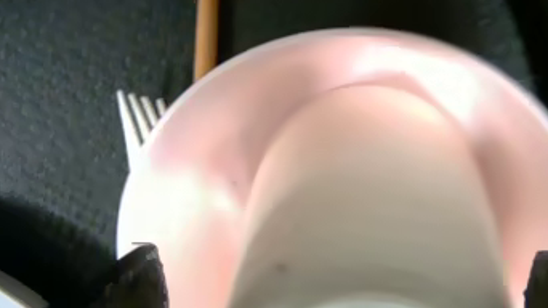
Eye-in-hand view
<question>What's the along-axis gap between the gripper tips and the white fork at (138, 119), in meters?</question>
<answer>0.080 m</answer>
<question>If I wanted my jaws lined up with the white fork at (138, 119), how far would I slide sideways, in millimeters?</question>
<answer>Left 69 mm</answer>
